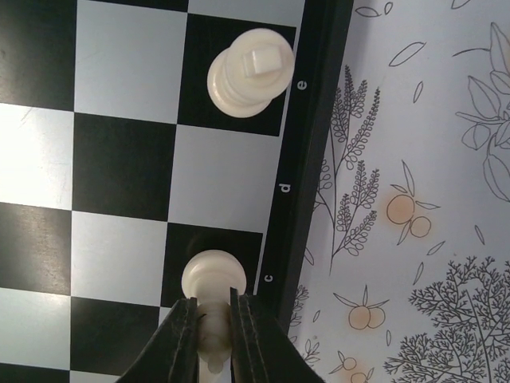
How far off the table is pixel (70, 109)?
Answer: 1.7 centimetres
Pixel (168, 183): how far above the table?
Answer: 1.7 centimetres
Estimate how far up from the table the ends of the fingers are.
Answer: 4.0 centimetres
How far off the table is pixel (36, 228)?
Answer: 1.7 centimetres
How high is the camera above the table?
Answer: 12.4 centimetres
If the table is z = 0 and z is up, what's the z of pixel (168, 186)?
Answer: 1.7 centimetres
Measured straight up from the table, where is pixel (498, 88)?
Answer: 0.0 centimetres
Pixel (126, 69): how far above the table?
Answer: 1.7 centimetres
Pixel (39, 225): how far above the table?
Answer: 1.7 centimetres
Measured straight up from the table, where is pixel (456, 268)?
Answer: 0.0 centimetres
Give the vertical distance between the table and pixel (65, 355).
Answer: 1.7 centimetres
